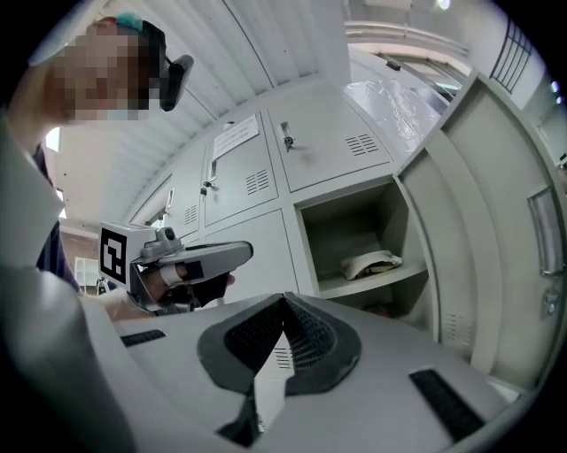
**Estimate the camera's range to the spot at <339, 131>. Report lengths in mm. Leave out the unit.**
303

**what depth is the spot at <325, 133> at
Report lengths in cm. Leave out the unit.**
31.7

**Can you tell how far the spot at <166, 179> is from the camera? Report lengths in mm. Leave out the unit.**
1565

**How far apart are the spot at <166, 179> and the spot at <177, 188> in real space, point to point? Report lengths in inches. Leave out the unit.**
68.1

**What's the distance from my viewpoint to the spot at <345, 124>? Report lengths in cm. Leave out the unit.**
30.1

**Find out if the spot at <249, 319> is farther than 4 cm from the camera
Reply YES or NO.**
YES

